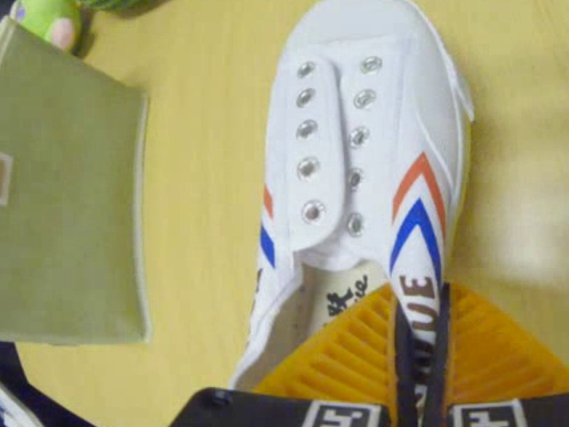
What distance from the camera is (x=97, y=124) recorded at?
1.120 ft

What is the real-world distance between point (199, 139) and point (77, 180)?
0.111m

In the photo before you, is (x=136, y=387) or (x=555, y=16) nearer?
(x=555, y=16)

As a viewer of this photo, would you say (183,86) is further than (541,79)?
Yes

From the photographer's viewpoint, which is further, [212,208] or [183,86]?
[183,86]

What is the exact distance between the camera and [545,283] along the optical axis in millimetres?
171

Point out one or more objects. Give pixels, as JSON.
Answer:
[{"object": "white shoe", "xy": [363, 162]}]

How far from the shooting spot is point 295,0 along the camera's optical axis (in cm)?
31.2

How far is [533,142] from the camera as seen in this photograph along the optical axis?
18.6 cm

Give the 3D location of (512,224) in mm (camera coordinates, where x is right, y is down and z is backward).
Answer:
(106, 10, -185)

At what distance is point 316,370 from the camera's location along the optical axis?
100 mm

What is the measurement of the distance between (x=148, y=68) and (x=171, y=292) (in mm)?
254

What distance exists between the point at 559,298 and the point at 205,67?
0.329 m

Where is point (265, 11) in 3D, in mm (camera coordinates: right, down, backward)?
(-25, -191, -329)

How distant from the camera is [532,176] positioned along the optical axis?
18.3 centimetres

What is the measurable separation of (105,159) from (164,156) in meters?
0.054

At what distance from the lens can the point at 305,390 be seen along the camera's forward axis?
0.302ft

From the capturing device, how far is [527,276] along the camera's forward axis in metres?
0.177
